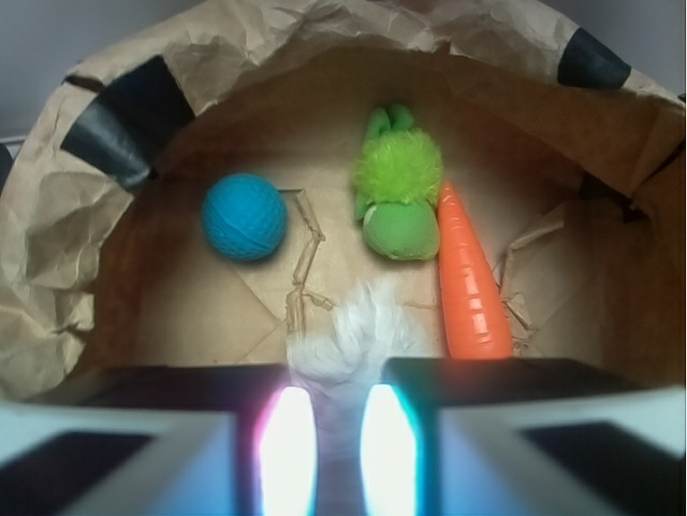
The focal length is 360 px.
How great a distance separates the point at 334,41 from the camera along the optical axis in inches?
4.80

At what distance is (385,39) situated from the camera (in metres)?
0.12

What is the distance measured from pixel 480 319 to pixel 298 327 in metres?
0.09

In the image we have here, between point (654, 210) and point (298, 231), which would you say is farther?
point (298, 231)

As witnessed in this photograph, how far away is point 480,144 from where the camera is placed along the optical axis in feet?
0.59

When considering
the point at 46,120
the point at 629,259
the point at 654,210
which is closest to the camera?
the point at 46,120

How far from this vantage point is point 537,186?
7.38 inches

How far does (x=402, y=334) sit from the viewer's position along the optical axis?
176 mm

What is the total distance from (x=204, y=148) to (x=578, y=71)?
166mm

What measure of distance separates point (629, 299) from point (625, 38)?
180 millimetres

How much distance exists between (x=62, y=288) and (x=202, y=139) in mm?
106

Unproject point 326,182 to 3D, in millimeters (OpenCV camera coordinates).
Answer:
(0, -45, 196)

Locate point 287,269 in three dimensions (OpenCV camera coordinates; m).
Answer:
(-0.021, 0.003, 0.189)

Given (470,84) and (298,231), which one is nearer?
(470,84)

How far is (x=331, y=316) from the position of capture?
18.4cm

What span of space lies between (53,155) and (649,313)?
0.801 ft

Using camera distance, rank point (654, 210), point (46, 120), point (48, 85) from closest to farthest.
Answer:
point (46, 120)
point (654, 210)
point (48, 85)

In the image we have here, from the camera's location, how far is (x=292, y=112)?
17.4 cm

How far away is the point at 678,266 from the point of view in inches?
5.15

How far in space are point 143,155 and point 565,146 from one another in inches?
6.15

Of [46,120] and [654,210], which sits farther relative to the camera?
[654,210]

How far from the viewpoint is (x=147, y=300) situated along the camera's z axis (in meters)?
0.19

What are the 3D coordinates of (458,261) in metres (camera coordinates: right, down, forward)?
(0.063, -0.001, 0.168)
